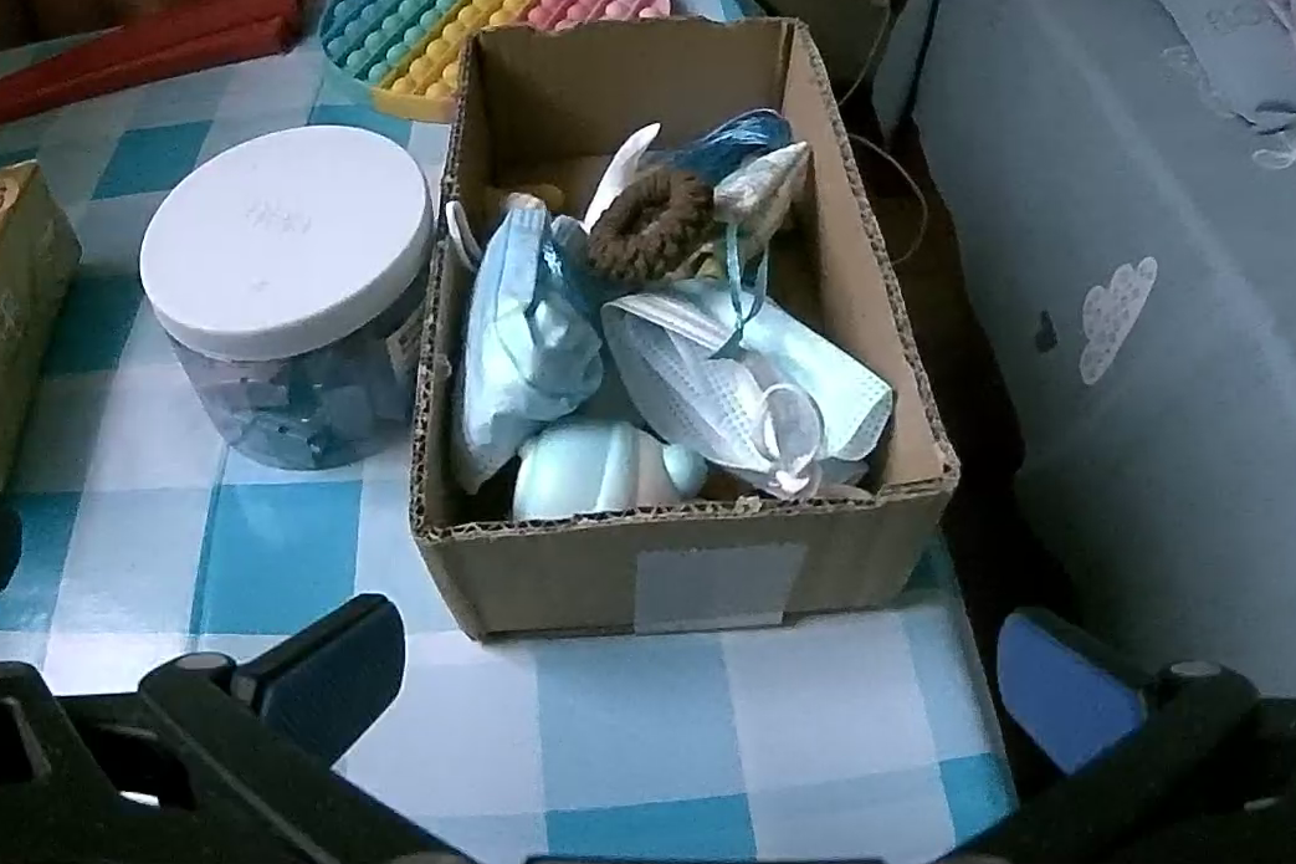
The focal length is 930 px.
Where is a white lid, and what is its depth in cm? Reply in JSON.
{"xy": [305, 229], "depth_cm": 25.7}
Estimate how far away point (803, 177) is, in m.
0.328
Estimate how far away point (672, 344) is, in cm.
25.7
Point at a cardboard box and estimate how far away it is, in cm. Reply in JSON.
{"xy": [547, 106], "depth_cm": 36.2}
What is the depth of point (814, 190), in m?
0.333
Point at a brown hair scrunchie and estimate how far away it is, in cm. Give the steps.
Position in the image: (657, 224)
Edge pixels: (602, 276), (702, 179)
Apparent span = √((702 - 602)² + (276 - 179)²) = 139 px
Physical span ≈ 4.3 cm
Depth = focal length × physical span / apparent span = 930 × 4.3 / 139 = 28.8 cm
